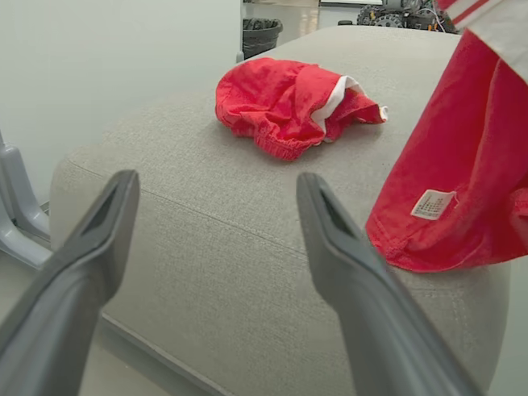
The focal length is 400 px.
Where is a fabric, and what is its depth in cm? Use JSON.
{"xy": [289, 104], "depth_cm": 44.9}
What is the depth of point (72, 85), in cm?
87.5
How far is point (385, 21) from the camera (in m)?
2.38
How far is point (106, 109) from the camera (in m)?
0.98
